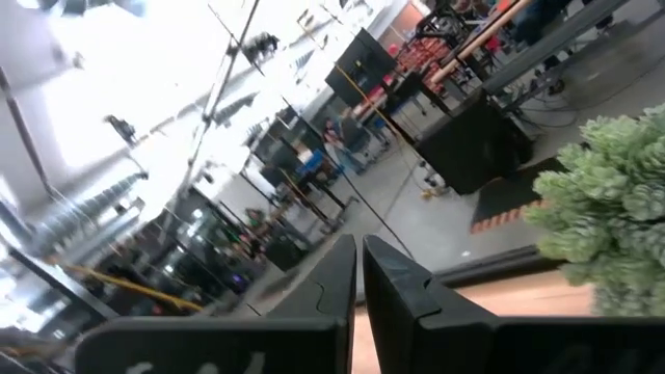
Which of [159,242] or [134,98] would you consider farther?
[159,242]

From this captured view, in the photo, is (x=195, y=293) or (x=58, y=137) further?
(x=195, y=293)

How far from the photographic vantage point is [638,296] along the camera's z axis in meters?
0.194

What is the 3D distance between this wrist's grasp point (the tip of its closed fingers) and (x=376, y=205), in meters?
3.976

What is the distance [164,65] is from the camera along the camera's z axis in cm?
377.5

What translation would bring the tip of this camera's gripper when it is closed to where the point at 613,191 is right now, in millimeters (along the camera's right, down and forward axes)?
(152, -17, 83)

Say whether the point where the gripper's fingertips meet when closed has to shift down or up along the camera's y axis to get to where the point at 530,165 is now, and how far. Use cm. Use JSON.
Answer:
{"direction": "up", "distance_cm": 17.0}

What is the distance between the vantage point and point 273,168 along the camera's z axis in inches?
195.10

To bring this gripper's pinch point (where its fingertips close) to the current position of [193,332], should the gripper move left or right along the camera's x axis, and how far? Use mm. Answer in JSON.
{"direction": "left", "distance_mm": 25}

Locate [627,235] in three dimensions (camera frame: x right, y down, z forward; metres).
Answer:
(0.167, 0.026, 0.188)

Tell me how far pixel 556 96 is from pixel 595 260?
290.7cm

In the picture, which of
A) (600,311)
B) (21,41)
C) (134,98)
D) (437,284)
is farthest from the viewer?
(134,98)

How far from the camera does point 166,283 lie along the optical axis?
4865 millimetres

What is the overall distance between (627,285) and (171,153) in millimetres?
5242

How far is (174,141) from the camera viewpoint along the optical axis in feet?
15.597

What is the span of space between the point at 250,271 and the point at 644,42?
4831 millimetres

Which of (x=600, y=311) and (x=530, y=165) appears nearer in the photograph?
(x=600, y=311)

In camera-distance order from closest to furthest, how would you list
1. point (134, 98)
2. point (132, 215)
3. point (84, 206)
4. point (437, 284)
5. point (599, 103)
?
point (437, 284), point (599, 103), point (134, 98), point (84, 206), point (132, 215)

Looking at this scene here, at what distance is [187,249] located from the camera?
4.944m

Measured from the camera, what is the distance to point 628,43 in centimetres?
227.7

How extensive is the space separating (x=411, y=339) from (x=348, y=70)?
2.959 meters

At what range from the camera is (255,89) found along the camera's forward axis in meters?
4.883

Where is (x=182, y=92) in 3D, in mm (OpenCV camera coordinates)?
(-1925, -1253, 4390)

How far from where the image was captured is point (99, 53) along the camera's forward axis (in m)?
3.067

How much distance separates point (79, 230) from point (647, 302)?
5436mm

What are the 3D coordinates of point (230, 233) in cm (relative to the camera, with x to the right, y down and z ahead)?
(-148.4, 66.1, 502.9)

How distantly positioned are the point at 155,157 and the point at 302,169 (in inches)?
81.75
